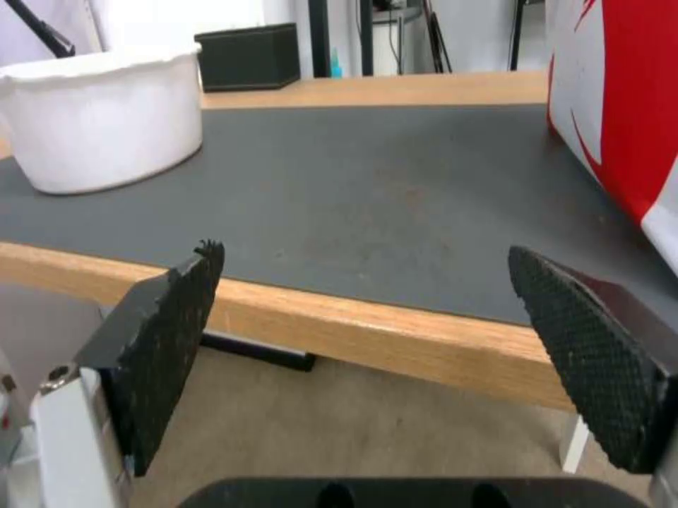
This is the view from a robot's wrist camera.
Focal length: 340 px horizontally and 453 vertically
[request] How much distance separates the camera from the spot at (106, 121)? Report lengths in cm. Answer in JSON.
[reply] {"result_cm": 35.3}
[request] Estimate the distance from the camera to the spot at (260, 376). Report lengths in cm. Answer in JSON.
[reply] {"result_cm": 126.4}
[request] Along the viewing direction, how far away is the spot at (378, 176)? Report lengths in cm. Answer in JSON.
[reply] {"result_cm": 36.6}
